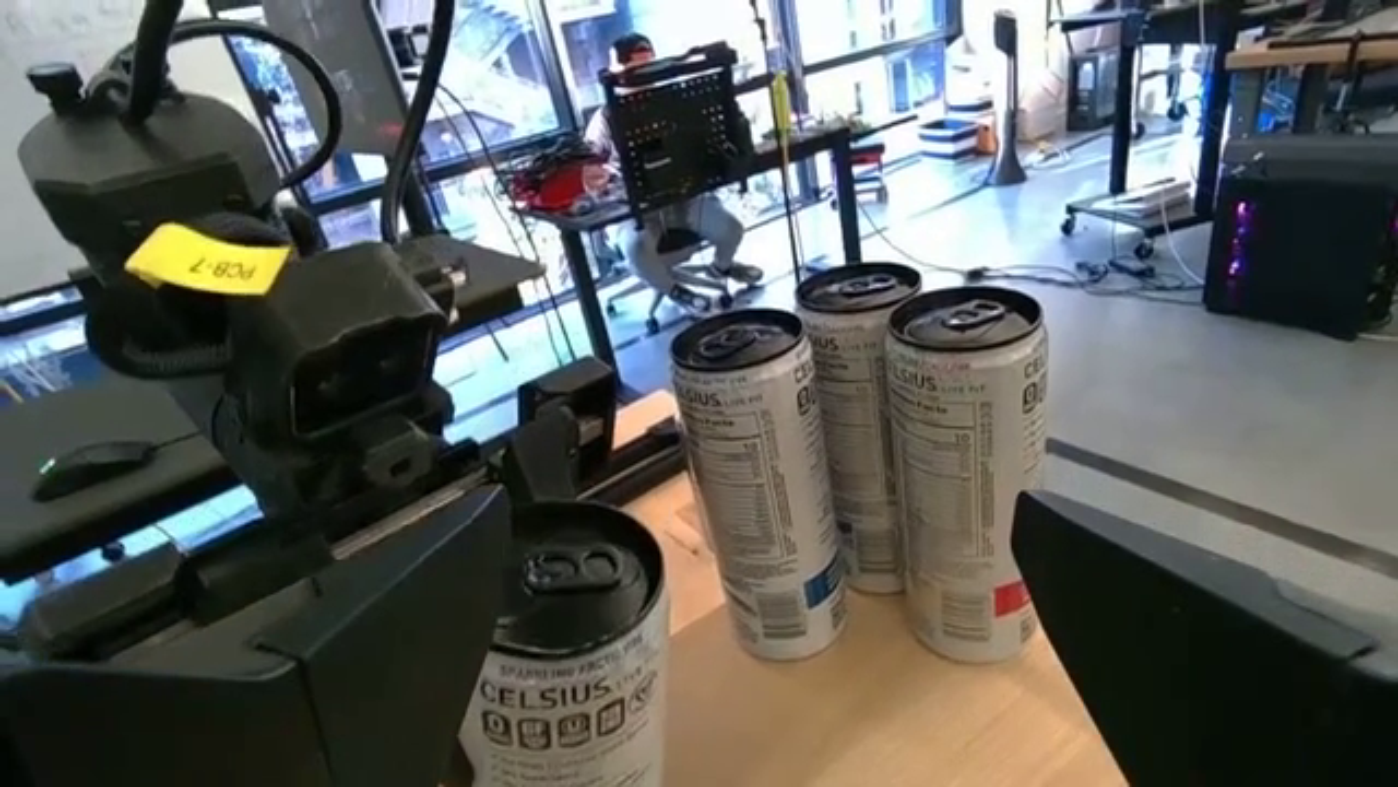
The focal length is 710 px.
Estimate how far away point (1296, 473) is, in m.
1.76
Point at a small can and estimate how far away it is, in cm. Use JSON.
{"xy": [852, 296], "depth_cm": 30.5}
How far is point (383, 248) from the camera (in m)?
0.22
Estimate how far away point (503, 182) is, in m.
2.69
